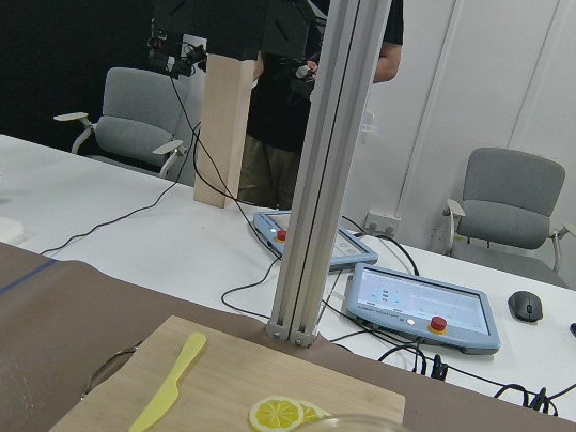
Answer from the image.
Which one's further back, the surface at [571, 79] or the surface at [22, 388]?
the surface at [571, 79]
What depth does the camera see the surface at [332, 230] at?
around 0.61 m
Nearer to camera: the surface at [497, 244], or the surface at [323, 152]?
the surface at [323, 152]
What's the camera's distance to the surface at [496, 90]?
around 2.27 m
